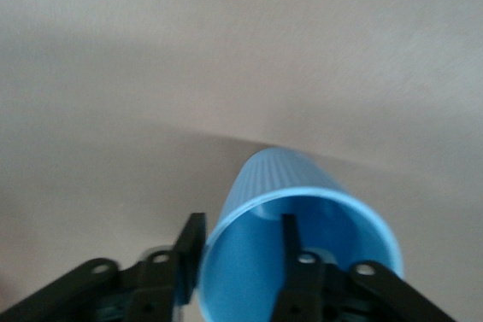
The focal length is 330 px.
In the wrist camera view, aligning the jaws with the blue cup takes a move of 0.0 inches to the left and 0.5 inches down.
